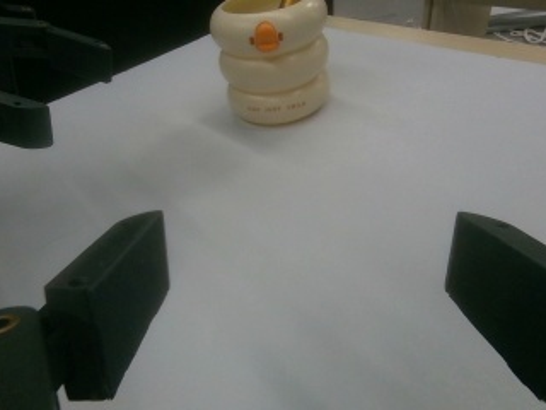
Point <401, 369> is at a depth of 17.9cm.
In terms of distance to the camera, between point <434, 84> and the cream ringed ceramic holder at pixel <273, 58> the larger belongs to point <434, 84>.
The scene depth at point <369, 132> is 32.5cm.
A string stretched from point <369, 132> to point <437, 144> would measure 5.7cm.
With point <393, 217> set to zero depth, point <512, 96> sits at 8.5cm.
In the comparison between point <437, 144> and point <98, 55>, the closer to the camera is point <98, 55>.
The segment joining the cream ringed ceramic holder at pixel <273, 58> and point <393, 217> has a length of 16.4cm.
